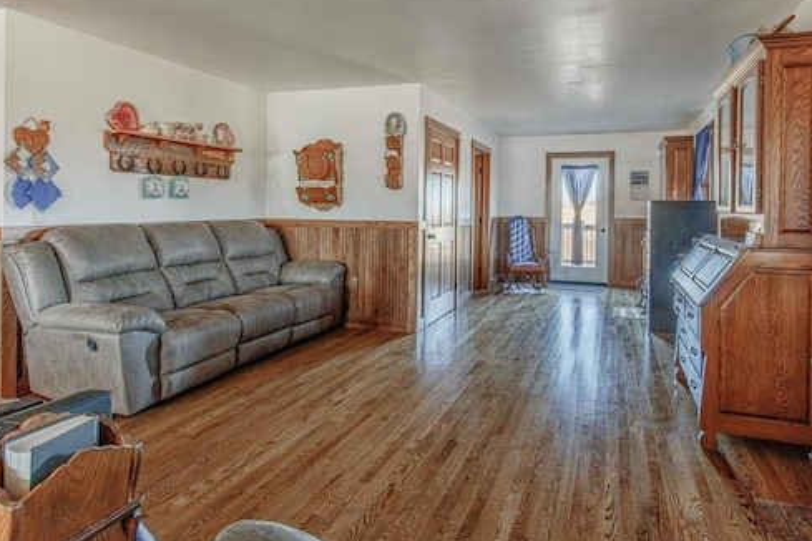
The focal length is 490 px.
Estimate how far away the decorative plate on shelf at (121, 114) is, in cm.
379.4
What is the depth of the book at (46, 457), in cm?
59.7
